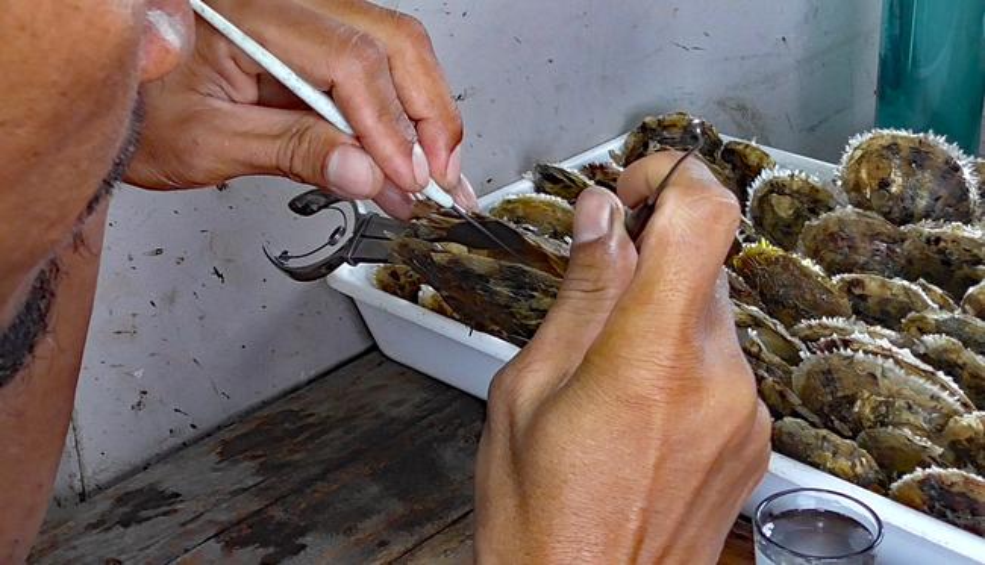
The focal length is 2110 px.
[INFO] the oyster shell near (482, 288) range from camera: 77.5 centimetres.
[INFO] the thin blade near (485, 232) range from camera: 73.8 centimetres.
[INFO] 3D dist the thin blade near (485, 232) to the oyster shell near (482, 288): 4.2 centimetres.
